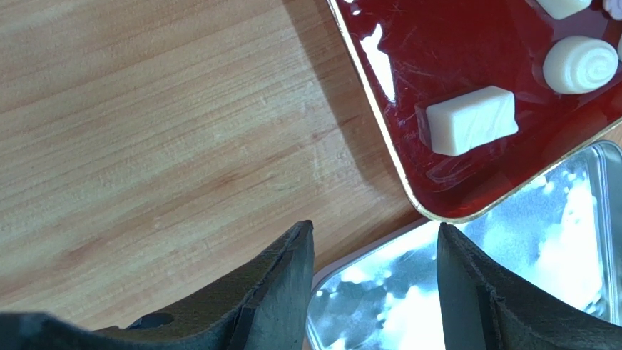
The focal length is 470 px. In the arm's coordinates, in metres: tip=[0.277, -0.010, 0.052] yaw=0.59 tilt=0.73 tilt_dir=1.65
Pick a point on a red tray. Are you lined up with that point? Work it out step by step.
Red tray: at (448, 32)
Where the gripper would land if lowered straight down: (330, 199)
Offset right in the image ≈ 0.051 m
Offset up in the image ≈ 0.067 m
Image right, in the arm's axes = (cos(yaw), sin(yaw)) = (cos(0.59), sin(0.59)) = (0.831, 0.556)
Image up, in the arm's axes = (-sin(yaw), cos(yaw)) = (-0.556, 0.831)
Move = offset right * image right + offset up * image up = 0.051 * (0.831, 0.556) + 0.067 * (-0.556, 0.831) = (0.005, 0.084) m
New position = tip + move = (0.277, -0.010) + (0.005, 0.084) = (0.282, 0.074) m
Distance to move = sqrt(0.005^2 + 0.084^2) = 0.084 m
Lined up (within 0.02 m)? 0.084 >= 0.02, so no
